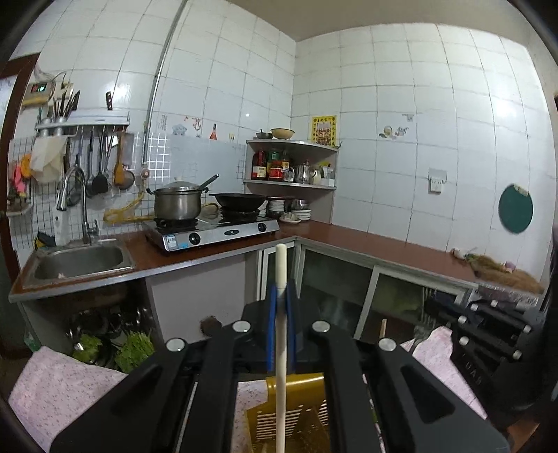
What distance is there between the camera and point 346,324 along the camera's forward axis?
1.19 meters

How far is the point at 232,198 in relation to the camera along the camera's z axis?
1.19 m

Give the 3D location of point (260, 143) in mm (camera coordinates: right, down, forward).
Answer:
(-143, -658, 1558)

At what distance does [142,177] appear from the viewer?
38.80 inches

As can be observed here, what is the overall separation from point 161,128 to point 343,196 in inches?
55.69

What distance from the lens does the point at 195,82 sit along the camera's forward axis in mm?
1114

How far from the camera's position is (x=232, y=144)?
4.889 ft

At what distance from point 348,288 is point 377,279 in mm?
206

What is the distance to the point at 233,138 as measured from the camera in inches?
58.43

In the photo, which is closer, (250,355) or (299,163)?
(250,355)

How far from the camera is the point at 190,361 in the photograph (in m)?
0.06

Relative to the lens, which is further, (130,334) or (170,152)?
(170,152)

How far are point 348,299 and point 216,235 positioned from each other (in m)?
0.82

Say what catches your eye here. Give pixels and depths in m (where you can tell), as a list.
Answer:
- long cream chopstick [281, 348]: 0.108 m
- yellow slotted utensil basket [296, 418]
- fork [420, 335]

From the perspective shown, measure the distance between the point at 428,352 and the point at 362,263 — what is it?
28.39 inches

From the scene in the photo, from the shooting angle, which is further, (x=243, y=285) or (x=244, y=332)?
(x=243, y=285)

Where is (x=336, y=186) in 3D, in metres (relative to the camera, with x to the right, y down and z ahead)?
(0.470, -0.346, 1.699)

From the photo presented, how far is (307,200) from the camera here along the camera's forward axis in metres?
1.88
